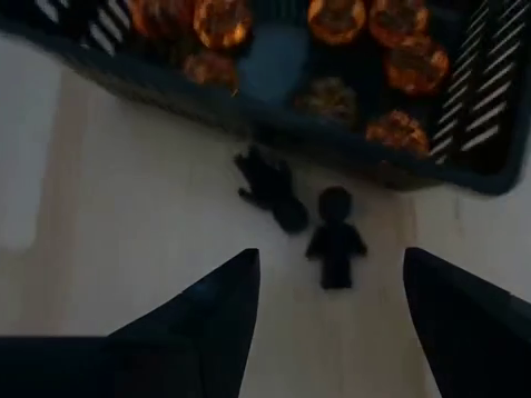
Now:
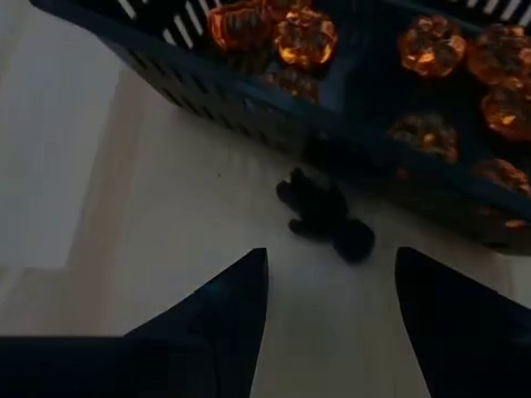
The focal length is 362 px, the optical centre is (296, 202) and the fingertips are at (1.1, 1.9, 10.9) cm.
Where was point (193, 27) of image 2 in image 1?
[119, 20]
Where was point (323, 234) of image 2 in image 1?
[263, 198]
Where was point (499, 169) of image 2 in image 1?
[394, 122]
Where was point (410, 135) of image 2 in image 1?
[315, 98]
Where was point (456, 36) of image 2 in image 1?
[357, 4]
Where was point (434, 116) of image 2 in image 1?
[337, 79]
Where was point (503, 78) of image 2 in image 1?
[400, 39]
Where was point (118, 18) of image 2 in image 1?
[45, 27]
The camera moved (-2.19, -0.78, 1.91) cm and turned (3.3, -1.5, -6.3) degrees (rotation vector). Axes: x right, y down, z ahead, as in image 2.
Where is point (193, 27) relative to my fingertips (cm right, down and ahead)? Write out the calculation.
In image 1: (119, 20)
Lens distortion: small
Without the rotation = (119, 20) rotated by (-3.3, 1.5, 6.3) degrees = (154, 30)
Shift in x = 154 - 193 = -39 px
Pixels from centre = 154 - 296 = -142 px
Depth = (focal length * move right - pixels from centre * move ahead) / shift = (362 * (-2.19) - (-142) * 1.91) / (-39) = (-792.78 - (-271.22)) / (-39) = -521.56 / (-39) = 13.4 cm
Right of the camera = (x - centre x) * depth / focal length = (193 - 296) * 13.4 / 362 = -3.8 cm
Down from the camera = (y - centre y) * depth / focal length = (27 - 202) * 13.4 / 362 = -6.5 cm
Offset = (right, down, depth) - fingertips = (-3.8, -6.5, 13.4) - (1.1, 1.9, 10.9) = (-4.9, -8.4, 2.5) cm
Would the fingertips close on that exact spot? no
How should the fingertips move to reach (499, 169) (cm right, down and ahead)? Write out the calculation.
In image 1: (394, 122)
Lens distortion: small
Without the rotation = (394, 122) rotated by (-3.3, 1.5, 6.3) degrees = (410, 155)
Shift in x = 410 - 499 = -89 px
Pixels from centre = 410 - 296 = 114 px
Depth = (focal length * move right - pixels from centre * move ahead) / shift = (362 * (-2.19) - 114 * 1.91) / (-89) = (-792.78 - 217.74) / (-89) = -1010.52 / (-89) = 11.4 cm
Right of the camera = (x - centre x) * depth / focal length = (499 - 296) * 11.4 / 362 = 6.4 cm
Down from the camera = (y - centre y) * depth / focal length = (169 - 202) * 11.4 / 362 = -1.0 cm
Offset = (right, down, depth) - fingertips = (6.4, -1.0, 11.4) - (1.1, 1.9, 10.9) = (5.3, -2.9, 0.5) cm
Would the fingertips close on that exact spot? no
